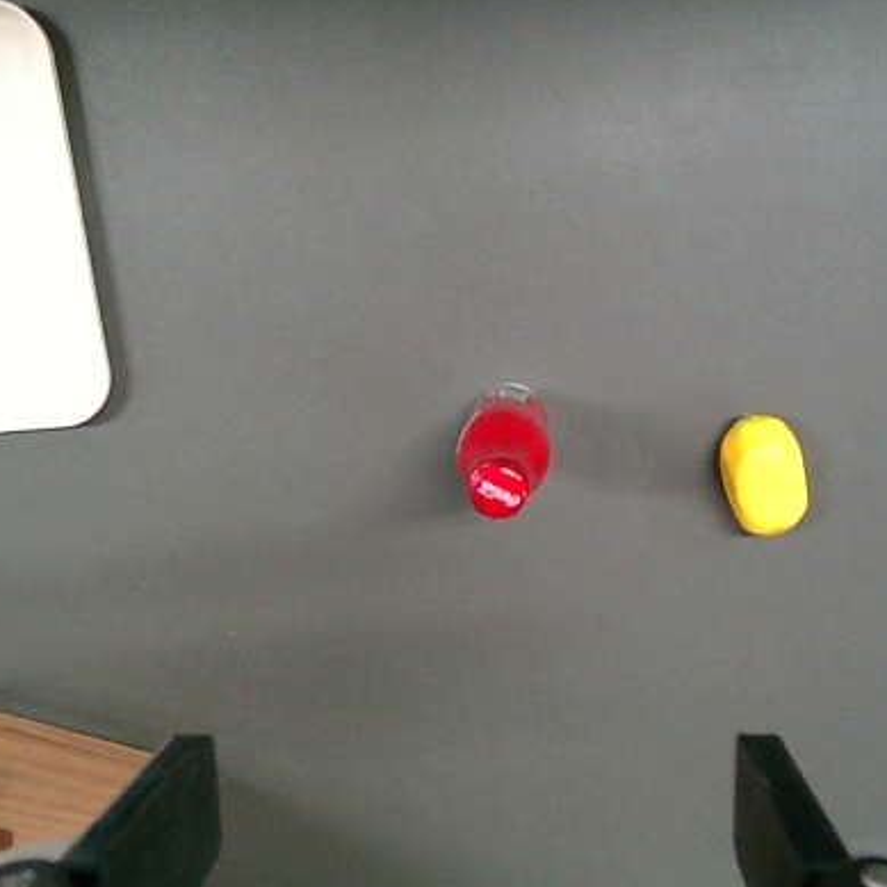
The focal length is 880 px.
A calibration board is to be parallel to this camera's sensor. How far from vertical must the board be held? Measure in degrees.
78
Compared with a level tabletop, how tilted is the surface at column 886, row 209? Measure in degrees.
0
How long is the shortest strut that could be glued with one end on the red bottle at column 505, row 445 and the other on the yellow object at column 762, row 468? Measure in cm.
12
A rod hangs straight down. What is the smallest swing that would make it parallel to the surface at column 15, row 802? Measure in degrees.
3
